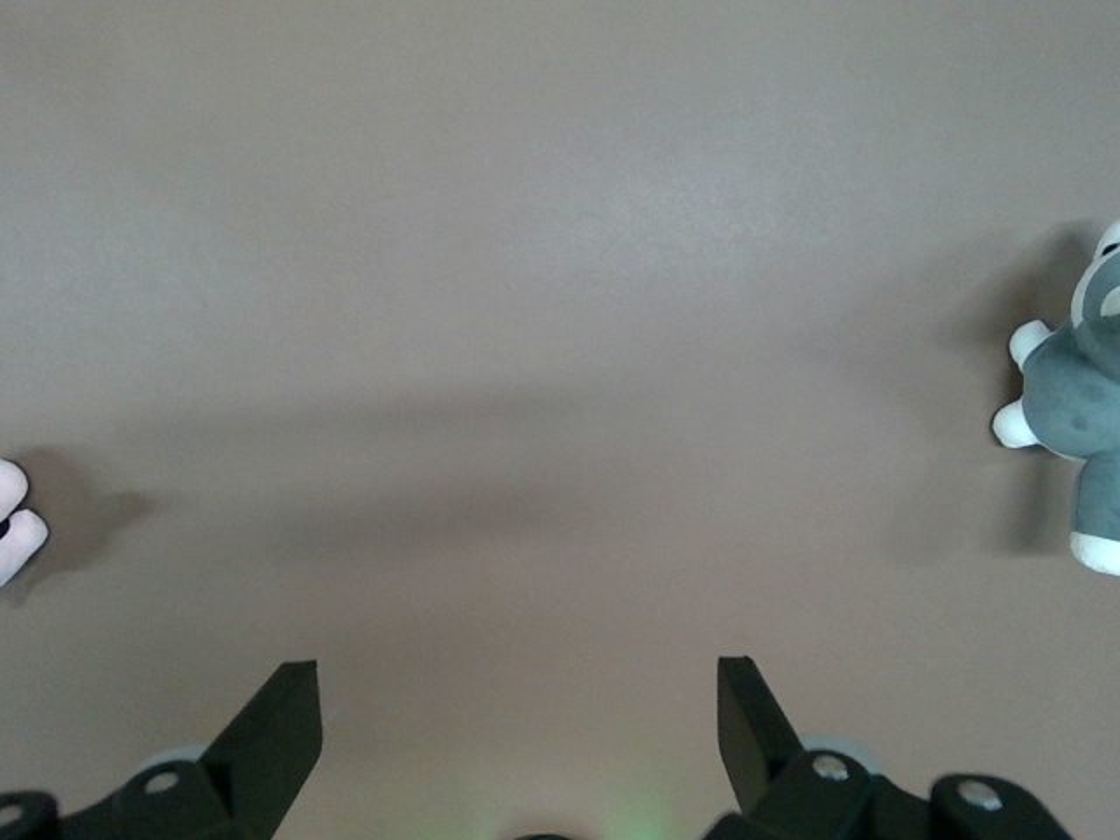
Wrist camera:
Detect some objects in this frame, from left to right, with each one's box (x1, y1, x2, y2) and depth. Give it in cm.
white plush toy: [0, 460, 49, 586]; 61.8 cm
gray plush toy: [992, 222, 1120, 576]; 52.0 cm

